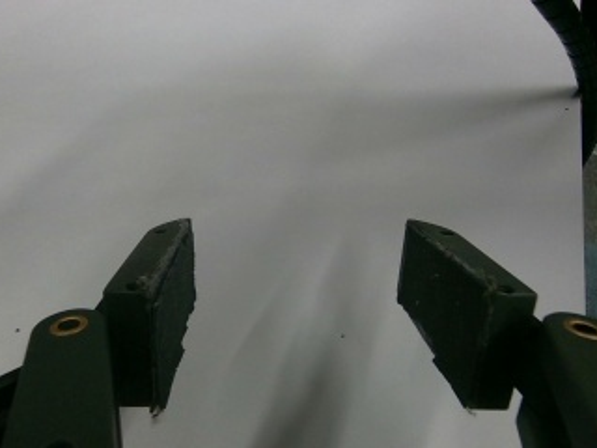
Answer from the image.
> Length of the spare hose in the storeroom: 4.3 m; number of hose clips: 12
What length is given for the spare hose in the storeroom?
The spare hose in the storeroom is given as 4.3 m long.
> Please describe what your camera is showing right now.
Two dark gripper fingers reach in from the lower left and lower right, with an open gap between them. Behind them is a plain whitish surface with soft shadows and a few dark specks. Something black and cable-like curves down at the upper right, above a greyish strip along the edge.
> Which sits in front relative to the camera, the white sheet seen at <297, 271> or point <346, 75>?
The white sheet seen at <297, 271>.
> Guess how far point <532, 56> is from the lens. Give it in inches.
Approx. 10in.
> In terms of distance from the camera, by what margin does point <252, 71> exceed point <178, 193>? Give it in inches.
Approx. 2in.
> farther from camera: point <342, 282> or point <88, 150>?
Point <88, 150>.
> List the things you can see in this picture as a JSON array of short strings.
["left gripper finger", "right gripper finger", "pale surface", "black cable or tube", "grey strip at the right edge"]
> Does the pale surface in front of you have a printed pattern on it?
No, it looks plain, with only soft shadows and a few tiny dark specks.
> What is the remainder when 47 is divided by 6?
The remainder is 5.
